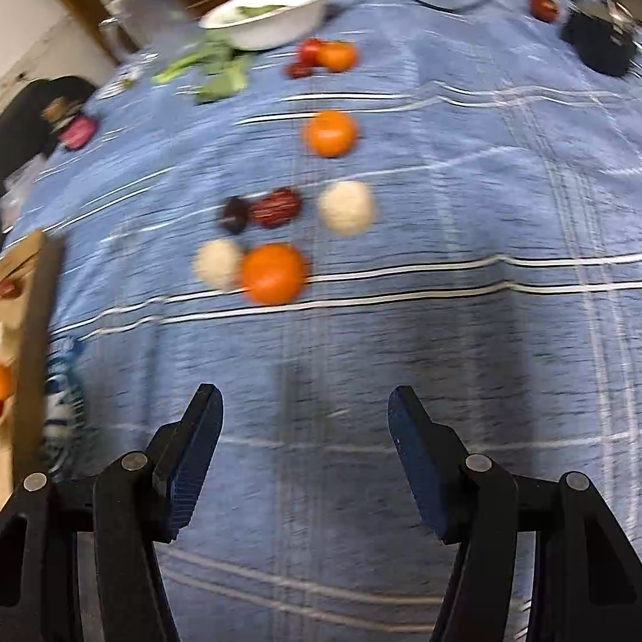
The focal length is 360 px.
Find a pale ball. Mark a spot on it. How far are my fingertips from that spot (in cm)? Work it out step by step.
Where the fingertips would meet: pixel (306, 396), depth ≈ 12.9 cm
Pale ball: pixel (347, 207), depth ≈ 18.4 cm
Ahead = object depth - fingertip depth = 18.4 - 12.9 = 5.5 cm
Right of the fingertips ≈ 2.2 cm
Down from the fingertips ≈ -8.5 cm
Straight-line distance = √(ahead² + right² + down²) = √(5.5² + 2.2² + (-8.5)²) = 10.4 cm
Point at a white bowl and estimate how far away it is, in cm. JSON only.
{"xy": [271, 17], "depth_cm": 27.2}
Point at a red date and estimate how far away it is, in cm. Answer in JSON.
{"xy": [277, 207], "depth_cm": 20.5}
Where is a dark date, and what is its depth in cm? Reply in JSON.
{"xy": [235, 214], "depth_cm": 21.7}
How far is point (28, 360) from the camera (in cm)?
23.5
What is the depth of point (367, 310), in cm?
17.4
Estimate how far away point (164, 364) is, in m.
0.205
